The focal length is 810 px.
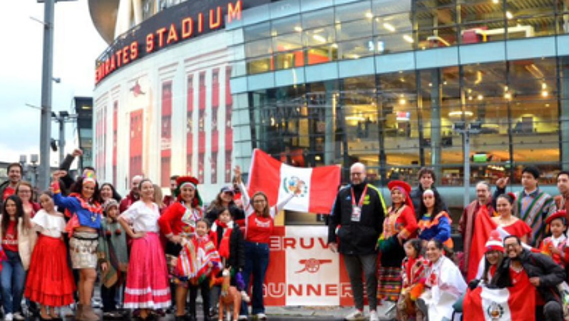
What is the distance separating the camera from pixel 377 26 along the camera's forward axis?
1316 inches

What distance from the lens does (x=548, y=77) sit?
30.7 m

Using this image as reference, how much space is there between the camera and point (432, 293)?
9962 millimetres

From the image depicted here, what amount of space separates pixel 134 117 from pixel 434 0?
21328 mm

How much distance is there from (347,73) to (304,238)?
2238 centimetres

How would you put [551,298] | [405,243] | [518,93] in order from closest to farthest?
[551,298]
[405,243]
[518,93]

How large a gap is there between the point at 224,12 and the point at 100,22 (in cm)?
2821

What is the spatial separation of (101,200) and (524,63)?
75.3 feet

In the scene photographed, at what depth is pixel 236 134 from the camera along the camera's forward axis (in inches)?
1513

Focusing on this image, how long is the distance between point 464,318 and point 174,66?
35578 mm

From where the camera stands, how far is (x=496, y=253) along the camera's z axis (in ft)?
29.7

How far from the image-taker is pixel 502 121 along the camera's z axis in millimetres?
31620

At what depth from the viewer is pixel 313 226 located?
1245cm

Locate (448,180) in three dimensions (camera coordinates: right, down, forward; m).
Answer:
(6.65, 0.81, 32.64)

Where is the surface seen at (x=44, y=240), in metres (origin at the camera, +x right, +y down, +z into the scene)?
(-3.29, 1.10, 11.11)

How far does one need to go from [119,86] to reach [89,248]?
3977 cm

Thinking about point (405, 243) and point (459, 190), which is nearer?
point (405, 243)

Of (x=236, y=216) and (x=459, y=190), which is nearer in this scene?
(x=236, y=216)

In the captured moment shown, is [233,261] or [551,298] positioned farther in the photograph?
[233,261]

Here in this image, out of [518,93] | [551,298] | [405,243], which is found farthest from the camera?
[518,93]

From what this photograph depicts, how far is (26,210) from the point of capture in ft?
36.8

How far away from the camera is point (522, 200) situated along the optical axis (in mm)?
10538

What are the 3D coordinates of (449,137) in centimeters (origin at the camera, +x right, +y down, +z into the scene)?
(673, -93, 3276)
